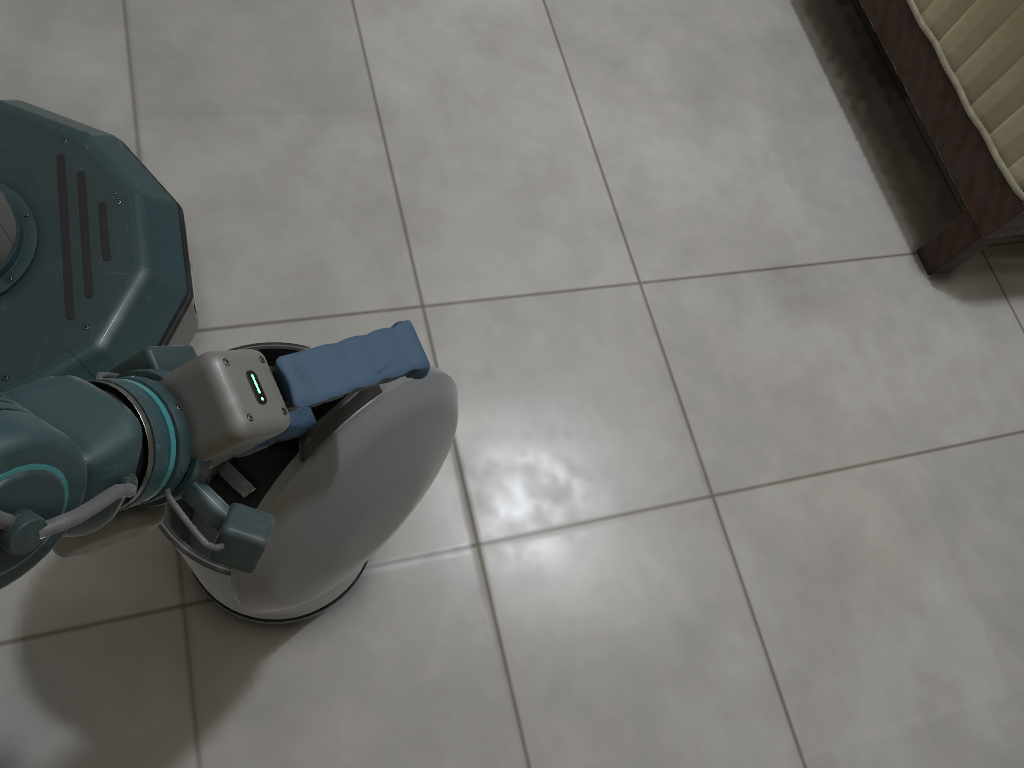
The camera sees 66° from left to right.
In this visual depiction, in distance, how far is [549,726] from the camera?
3.526 ft

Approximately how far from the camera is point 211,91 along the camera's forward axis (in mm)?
1354

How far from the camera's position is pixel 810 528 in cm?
129.1

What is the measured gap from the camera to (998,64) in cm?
135.6

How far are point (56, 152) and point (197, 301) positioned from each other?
0.896 ft

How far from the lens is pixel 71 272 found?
3.151 ft

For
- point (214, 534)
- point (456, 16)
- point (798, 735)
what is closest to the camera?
point (214, 534)

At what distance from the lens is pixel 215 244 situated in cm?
124.2

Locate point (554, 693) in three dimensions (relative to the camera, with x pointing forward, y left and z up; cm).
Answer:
(109.3, -5.9, -43.1)

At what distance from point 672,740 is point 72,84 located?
4.560 ft

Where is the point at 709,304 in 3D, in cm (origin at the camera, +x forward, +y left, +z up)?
(142.5, -35.8, 14.4)

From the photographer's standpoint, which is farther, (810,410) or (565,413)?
(810,410)

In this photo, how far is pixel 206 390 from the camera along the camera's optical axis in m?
0.381

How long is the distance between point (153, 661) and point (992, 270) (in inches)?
66.63

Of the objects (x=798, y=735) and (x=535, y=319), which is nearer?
(x=798, y=735)

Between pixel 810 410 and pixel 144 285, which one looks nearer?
pixel 144 285

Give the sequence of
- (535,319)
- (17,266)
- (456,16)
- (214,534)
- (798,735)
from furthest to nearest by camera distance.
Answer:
(456,16)
(535,319)
(798,735)
(214,534)
(17,266)

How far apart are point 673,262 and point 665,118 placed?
0.343 meters

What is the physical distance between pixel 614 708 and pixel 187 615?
0.593 m

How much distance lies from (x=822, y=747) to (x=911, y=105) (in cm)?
140.1

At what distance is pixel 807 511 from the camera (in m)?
1.303

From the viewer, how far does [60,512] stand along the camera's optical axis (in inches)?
12.23

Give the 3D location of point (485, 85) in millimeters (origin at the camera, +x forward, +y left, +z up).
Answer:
(1506, 51, 573)
